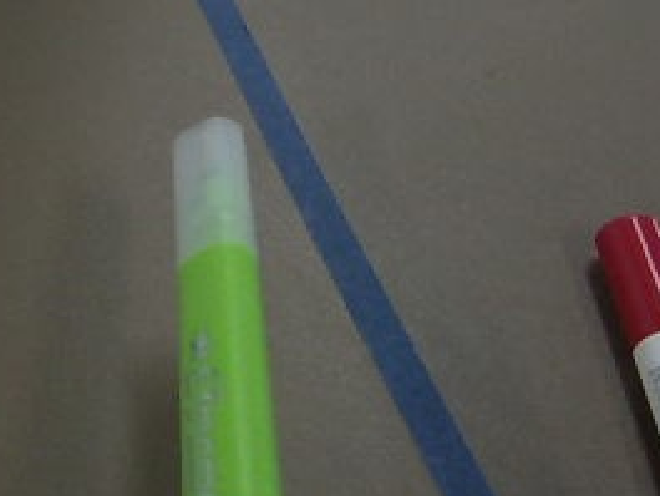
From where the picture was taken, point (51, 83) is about 30 centimeters away.
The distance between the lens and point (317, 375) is 26 centimeters.
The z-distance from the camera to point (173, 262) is 27 centimeters.
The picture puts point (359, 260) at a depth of 28 centimeters.
